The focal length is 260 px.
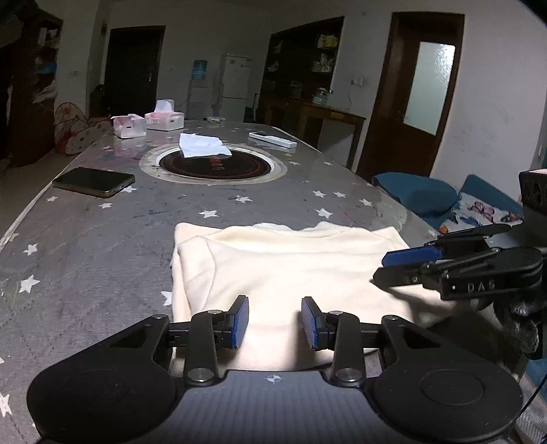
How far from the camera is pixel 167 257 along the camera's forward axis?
0.749 feet

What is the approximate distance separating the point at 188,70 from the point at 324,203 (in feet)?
15.667

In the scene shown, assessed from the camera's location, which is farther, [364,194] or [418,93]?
[418,93]

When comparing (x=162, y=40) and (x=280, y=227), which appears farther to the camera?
(x=162, y=40)

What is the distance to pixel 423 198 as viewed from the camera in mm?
1218

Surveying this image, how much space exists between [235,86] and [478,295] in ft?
15.490

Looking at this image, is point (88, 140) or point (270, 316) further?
point (88, 140)

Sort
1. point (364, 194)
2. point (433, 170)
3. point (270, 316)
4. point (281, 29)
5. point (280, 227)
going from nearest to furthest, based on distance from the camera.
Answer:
point (270, 316)
point (280, 227)
point (364, 194)
point (433, 170)
point (281, 29)

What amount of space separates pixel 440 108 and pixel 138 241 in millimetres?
2515

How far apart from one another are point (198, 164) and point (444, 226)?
130.2 centimetres

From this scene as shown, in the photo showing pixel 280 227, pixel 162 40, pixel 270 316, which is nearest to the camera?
pixel 270 316

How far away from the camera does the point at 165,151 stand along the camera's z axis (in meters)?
0.532

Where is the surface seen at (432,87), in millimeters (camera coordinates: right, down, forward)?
(1484, -1439, 1734)

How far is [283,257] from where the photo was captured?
215 mm

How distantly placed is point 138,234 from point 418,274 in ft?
0.899

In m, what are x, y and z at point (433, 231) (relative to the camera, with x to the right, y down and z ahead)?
(0.292, -0.016, 0.404)

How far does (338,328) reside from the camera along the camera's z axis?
0.089 metres

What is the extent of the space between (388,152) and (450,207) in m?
1.220

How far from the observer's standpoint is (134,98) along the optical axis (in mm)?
3550

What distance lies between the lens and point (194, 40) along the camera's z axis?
3.363 metres

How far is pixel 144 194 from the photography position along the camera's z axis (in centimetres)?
33.2

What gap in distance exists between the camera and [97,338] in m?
0.139

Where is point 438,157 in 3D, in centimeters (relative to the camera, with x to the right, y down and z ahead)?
(130.6, -66.2, 164.6)
